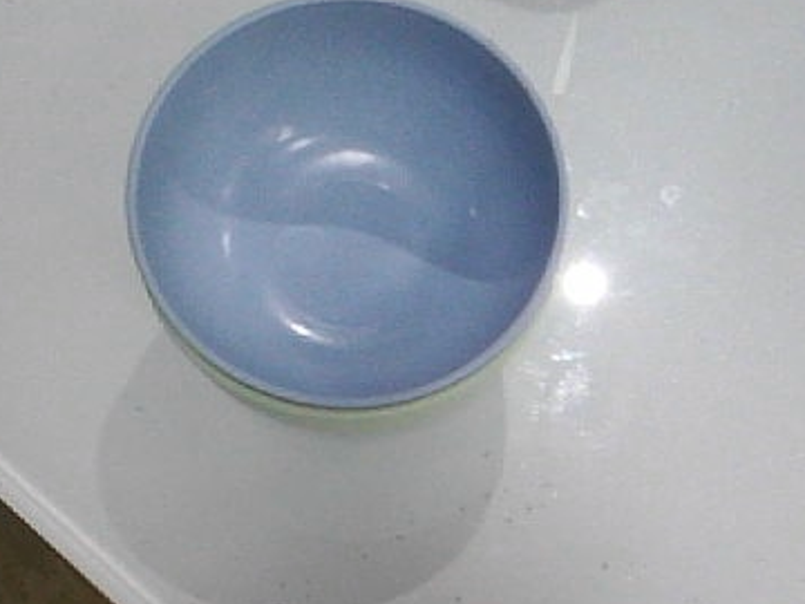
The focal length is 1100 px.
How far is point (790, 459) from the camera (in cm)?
38.4
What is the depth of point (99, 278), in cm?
41.4
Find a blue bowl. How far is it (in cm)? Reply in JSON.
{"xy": [343, 180], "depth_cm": 39.9}
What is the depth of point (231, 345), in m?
0.359
